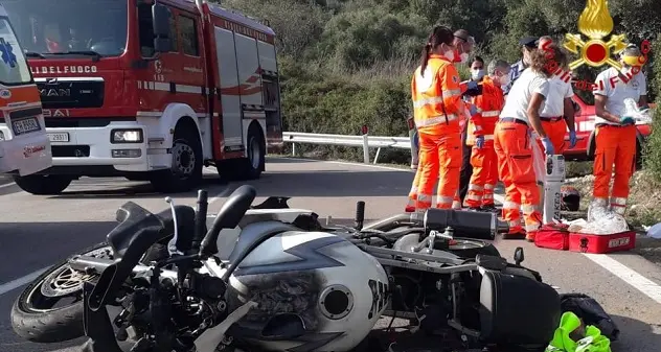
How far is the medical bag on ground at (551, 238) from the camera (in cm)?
684.8
